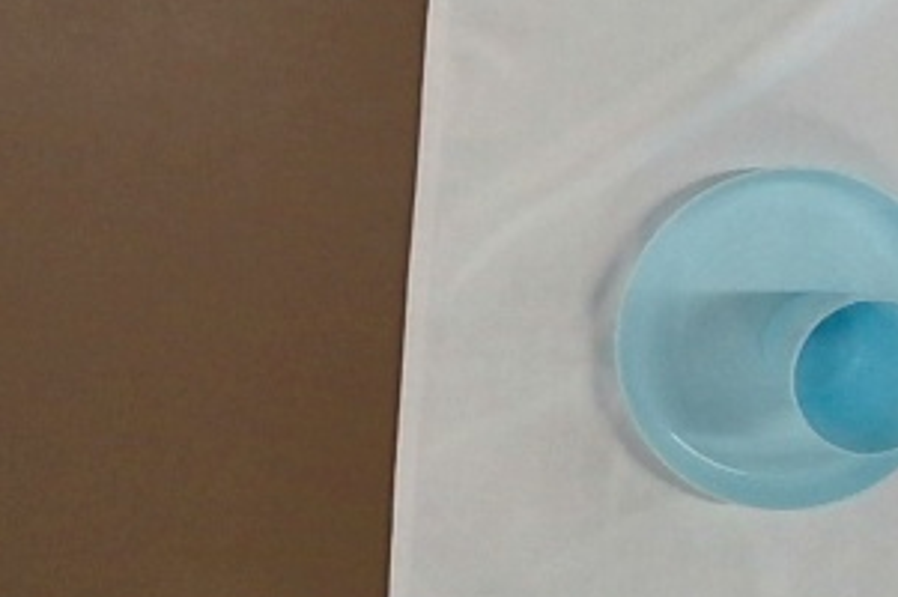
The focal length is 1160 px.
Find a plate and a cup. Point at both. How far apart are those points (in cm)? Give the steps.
Plate: at (711, 338), depth ≈ 62.7 cm
Cup: at (875, 377), depth ≈ 57.6 cm
Gap across the image ≈ 7.2 cm
Depth gap = 62.7 − 57.6 = 5.1 cm
Total distance = √(gap across the image² + depth gap²) = √(7.2² + 5.1²) = 8.8 cm
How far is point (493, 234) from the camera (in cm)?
62.4
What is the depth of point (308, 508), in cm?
64.4
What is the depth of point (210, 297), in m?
0.630
